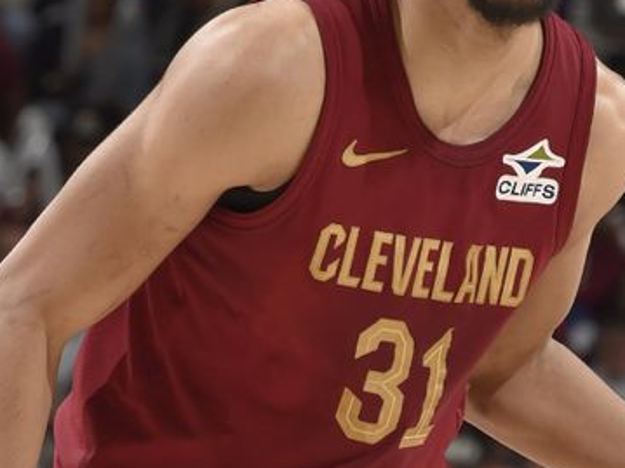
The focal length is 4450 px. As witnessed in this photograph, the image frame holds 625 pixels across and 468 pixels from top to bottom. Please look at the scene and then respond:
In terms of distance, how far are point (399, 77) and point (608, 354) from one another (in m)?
12.3

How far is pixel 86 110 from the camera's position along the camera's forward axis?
19.8 meters

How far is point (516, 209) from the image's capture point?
6.16 m

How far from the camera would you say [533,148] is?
6188 mm

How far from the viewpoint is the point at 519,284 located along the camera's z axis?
6262 mm

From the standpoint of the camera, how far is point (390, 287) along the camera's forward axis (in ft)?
19.5

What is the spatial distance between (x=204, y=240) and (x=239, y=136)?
0.32 metres

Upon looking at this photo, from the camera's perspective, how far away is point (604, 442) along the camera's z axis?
6.89 meters

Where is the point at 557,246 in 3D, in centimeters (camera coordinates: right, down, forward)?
(35, 2, 639)

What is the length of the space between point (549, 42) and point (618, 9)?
5233 mm

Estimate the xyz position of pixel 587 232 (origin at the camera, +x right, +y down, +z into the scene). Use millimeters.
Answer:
(408, -2, 6589)

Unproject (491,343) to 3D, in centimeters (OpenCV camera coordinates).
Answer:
(26, 16, 645)

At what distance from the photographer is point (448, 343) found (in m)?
6.13

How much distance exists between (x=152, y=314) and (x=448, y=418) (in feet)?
1.77

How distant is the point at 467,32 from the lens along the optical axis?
6.02m

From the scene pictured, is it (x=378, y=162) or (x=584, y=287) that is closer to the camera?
(x=378, y=162)

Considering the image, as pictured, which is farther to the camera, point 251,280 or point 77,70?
point 77,70

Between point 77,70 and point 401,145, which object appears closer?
point 401,145

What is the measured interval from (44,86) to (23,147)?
60 cm

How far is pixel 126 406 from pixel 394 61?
23.7 inches

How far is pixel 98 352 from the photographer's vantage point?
6.12 metres
